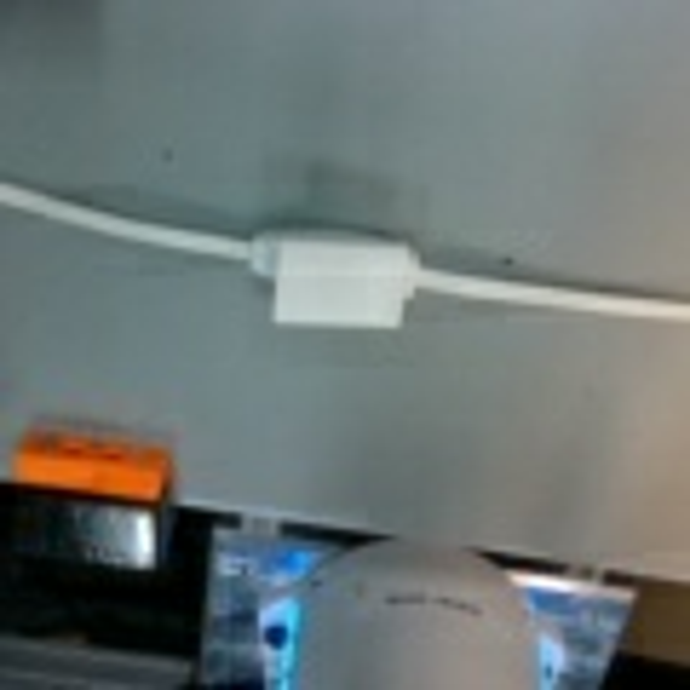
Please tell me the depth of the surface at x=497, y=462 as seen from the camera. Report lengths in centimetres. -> Roughly 35.1 cm
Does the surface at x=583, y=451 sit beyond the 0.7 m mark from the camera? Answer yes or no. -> No
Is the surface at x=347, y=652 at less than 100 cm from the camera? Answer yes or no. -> Yes
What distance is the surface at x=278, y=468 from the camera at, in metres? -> Roughly 0.358 m
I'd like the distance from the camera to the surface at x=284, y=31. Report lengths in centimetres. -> Roughly 28.1 cm
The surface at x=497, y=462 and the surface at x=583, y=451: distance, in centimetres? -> Roughly 3.4 cm
